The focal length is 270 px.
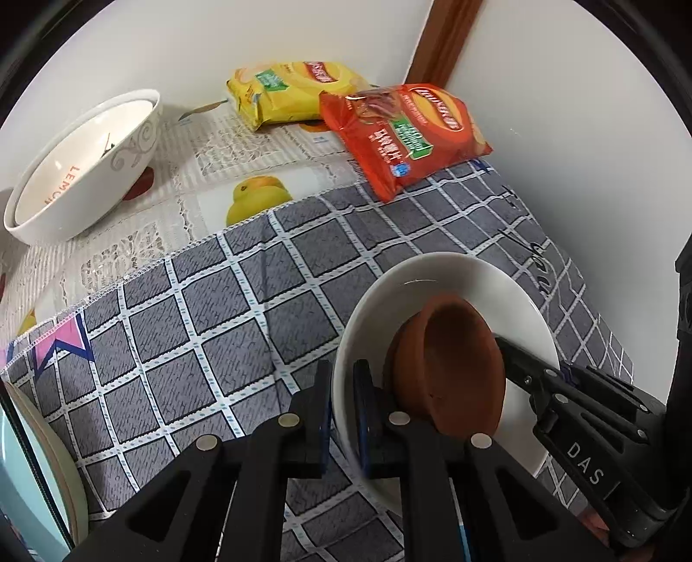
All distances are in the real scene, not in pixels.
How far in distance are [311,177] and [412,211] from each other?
9.1cm

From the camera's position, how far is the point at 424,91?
210mm

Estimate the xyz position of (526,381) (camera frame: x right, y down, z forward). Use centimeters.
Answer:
(9.6, 4.2, 11.0)

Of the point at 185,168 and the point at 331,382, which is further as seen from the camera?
the point at 185,168

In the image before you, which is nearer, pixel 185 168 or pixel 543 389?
pixel 543 389

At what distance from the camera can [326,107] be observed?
196mm

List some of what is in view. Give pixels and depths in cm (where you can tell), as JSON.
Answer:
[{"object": "small brown clay dish", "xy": [450, 358], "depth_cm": 12.8}, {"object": "yellow crisp bag", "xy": [286, 91], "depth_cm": 20.1}, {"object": "white plate", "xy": [432, 277], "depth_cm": 12.3}, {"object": "red crisp bag", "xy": [407, 138], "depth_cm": 19.0}, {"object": "teal dish", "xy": [17, 481]}]

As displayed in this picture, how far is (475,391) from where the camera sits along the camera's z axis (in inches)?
4.65

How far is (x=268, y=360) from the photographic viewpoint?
0.471 feet

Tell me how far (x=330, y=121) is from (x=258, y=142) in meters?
0.078

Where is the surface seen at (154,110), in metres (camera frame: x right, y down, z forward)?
(-0.152, -0.154, 0.132)

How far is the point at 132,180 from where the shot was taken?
15.2 cm

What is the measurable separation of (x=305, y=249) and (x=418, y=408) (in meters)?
0.127

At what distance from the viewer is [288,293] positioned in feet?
0.534

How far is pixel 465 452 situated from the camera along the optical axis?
6.3 centimetres

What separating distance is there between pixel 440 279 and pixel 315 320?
7.7cm

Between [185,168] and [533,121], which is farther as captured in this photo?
[533,121]

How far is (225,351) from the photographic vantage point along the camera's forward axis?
5.56 inches
